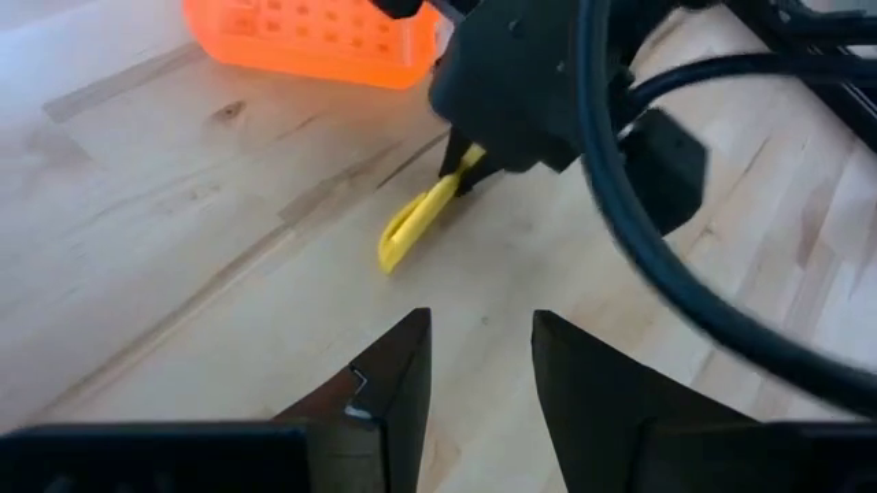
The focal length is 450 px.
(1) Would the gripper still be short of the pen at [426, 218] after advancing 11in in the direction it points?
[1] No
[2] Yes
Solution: 1
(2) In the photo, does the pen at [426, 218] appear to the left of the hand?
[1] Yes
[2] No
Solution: 1
